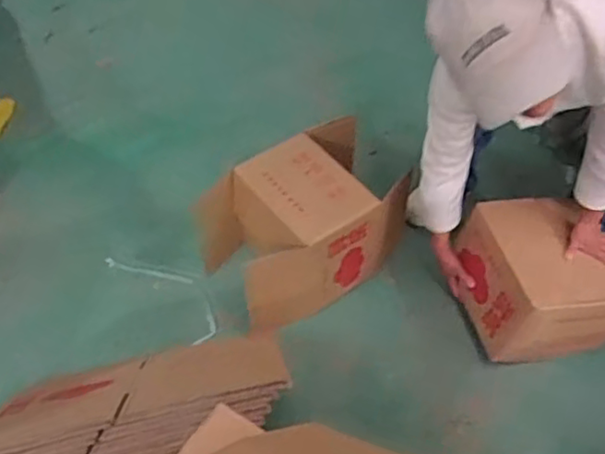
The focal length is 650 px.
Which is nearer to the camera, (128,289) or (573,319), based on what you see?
(573,319)

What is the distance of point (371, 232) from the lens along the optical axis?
1590mm

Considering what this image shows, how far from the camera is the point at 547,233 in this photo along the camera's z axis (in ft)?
5.03

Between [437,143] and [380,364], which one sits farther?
[380,364]

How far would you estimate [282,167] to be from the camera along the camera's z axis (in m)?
1.60

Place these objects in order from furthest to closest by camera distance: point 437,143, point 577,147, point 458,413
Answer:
1. point 577,147
2. point 458,413
3. point 437,143

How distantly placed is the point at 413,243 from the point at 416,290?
143 mm

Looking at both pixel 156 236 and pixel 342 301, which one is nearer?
pixel 342 301

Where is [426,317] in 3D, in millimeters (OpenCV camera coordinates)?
(325, 238, 1701)

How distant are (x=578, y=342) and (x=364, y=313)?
52.0 centimetres

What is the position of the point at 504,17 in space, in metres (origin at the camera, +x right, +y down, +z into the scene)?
(0.283, -0.293, 0.906)

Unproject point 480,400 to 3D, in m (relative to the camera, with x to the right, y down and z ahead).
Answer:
(0.430, 0.419, 1.562)

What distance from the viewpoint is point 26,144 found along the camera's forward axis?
2.12 meters

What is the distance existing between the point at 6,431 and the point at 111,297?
67.3cm

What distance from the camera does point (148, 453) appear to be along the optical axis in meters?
1.04

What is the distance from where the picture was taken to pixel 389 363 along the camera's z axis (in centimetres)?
162.8

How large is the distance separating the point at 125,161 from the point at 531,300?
4.706ft

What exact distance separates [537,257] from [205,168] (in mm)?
1339

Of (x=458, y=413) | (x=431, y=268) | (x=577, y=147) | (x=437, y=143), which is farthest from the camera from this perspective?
(x=577, y=147)

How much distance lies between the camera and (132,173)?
2237 millimetres

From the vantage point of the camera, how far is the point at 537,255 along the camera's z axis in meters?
1.46

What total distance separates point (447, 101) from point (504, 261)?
40.6 centimetres

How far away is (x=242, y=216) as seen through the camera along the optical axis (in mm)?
1674
